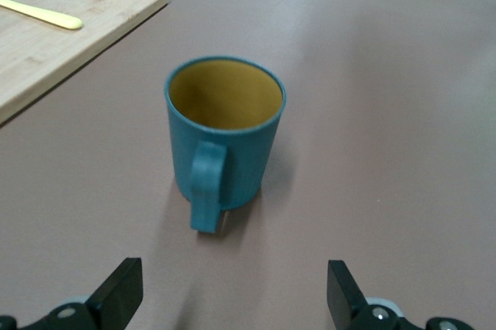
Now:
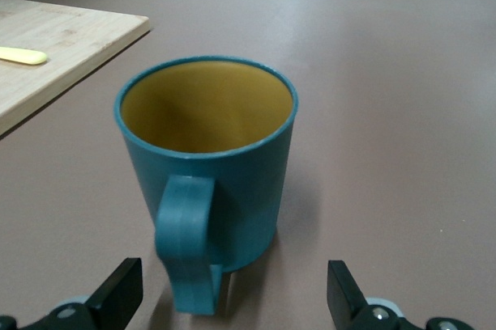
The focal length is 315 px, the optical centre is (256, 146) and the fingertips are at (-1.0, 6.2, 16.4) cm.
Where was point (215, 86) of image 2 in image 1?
[228, 78]
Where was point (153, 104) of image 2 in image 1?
[185, 87]
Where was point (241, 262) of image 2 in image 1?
[233, 204]
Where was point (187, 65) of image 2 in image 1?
[212, 61]
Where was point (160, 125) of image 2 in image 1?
[187, 103]
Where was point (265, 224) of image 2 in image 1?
[253, 181]
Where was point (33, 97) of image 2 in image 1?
[74, 59]
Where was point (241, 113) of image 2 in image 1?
[246, 101]
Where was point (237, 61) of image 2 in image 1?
[247, 63]
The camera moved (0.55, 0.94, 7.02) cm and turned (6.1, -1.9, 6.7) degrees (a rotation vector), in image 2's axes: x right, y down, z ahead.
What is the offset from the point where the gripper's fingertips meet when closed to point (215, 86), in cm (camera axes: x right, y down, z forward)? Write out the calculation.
In image 1: (228, 78)
Lens distortion: small
With the camera's turn undone = (228, 78) rotated by (-6.1, 1.9, -6.7) degrees = (233, 116)
Parallax in y = 116 - 86 = 30 px
Pixels from centre = 116 - 146 = -30 px
Depth = (focal length * move down - pixels from centre * move ahead) / parallax = (315 * 0.94 - (-30) * 7.02) / 30 = (296.1 - (-210.6)) / 30 = 506.7 / 30 = 16.9 cm
Right of the camera = (x - centre x) * depth / focal length = (215 - 256) * 16.9 / 315 = -2.2 cm
Down from the camera = (y - centre y) * depth / focal length = (86 - 146) * 16.9 / 315 = -3.2 cm
Offset = (right, down, depth) - fingertips = (-2.2, -3.2, 16.9) - (-1.0, 6.2, 16.4) = (-1.2, -9.4, 0.5) cm
Would the fingertips close on that exact spot? no
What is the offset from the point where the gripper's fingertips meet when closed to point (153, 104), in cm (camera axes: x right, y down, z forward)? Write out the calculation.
In image 1: (185, 87)
Lens distortion: small
With the camera's turn undone = (185, 87) rotated by (-6.1, 1.9, -6.7) degrees = (192, 129)
Parallax in x = 192 - 153 = 39 px
Pixels from centre = 192 - 256 = -64 px
Depth = (focal length * move right - pixels from centre * move ahead) / parallax = (315 * 0.55 - (-64) * 7.02) / 39 = (173.25 - (-449.28)) / 39 = 622.53 / 39 = 16.0 cm
Right of the camera = (x - centre x) * depth / focal length = (153 - 256) * 16.0 / 315 = -5.2 cm
Down from the camera = (y - centre y) * depth / focal length = (104 - 146) * 16.0 / 315 = -2.1 cm
Offset = (right, down, depth) - fingertips = (-5.2, -2.1, 16.0) - (-1.0, 6.2, 16.4) = (-4.2, -8.3, -0.4) cm
Would the fingertips close on that exact spot? no
